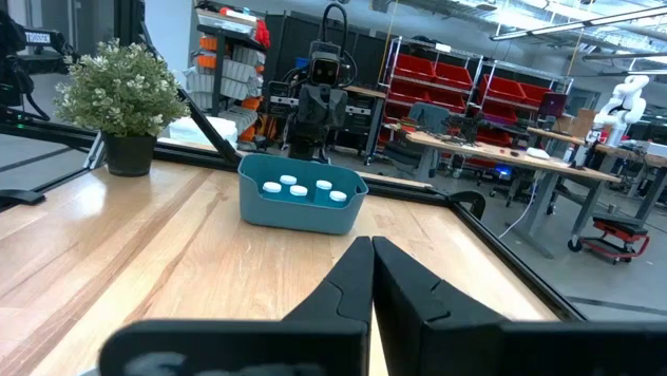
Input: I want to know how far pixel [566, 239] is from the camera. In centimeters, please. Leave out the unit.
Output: 336.4
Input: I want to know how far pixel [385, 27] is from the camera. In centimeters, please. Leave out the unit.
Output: 494.0
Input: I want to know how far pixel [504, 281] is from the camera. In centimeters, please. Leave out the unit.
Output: 51.2
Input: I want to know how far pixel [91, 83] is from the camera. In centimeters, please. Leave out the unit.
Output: 50.4
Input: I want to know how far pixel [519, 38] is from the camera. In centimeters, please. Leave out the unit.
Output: 496.7
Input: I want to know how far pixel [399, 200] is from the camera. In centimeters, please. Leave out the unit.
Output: 78.8
